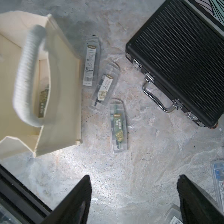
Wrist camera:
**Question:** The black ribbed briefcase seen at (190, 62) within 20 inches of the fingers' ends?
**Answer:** yes

